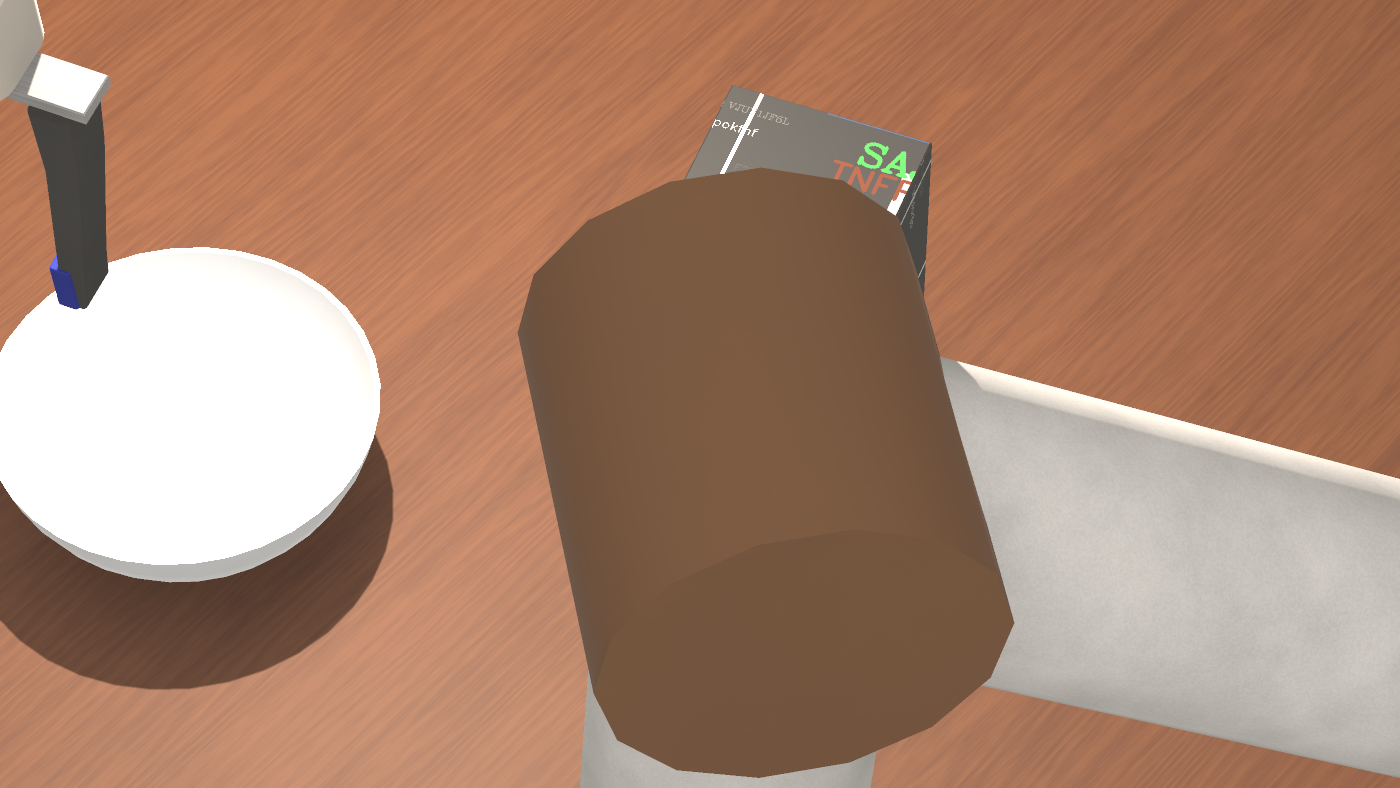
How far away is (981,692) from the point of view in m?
2.040

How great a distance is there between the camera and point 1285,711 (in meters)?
1.222

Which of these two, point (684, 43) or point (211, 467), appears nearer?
point (211, 467)

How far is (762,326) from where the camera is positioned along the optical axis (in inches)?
44.34

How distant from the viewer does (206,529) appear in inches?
82.28

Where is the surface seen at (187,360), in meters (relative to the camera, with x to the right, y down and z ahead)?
(-0.234, -0.015, 2.132)

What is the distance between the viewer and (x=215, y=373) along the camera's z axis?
2132 mm

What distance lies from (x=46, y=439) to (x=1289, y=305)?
0.575 m

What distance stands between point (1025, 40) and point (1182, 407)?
0.232 meters

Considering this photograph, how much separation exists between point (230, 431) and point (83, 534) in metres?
0.090

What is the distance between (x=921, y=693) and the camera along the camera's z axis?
1152 millimetres

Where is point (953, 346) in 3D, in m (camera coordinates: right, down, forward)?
(0.117, -0.022, 2.155)

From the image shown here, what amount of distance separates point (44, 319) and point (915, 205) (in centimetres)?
39.8

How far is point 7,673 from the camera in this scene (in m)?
2.049

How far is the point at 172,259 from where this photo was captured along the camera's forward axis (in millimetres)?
2112

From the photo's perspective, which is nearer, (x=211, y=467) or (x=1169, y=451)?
(x=1169, y=451)
